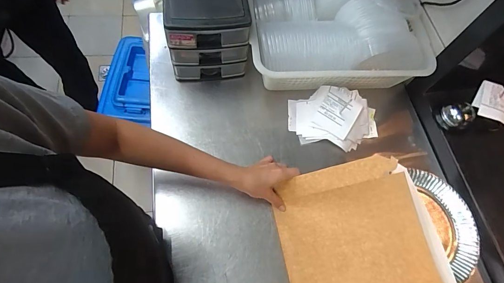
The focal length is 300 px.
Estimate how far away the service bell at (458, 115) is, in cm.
63.1
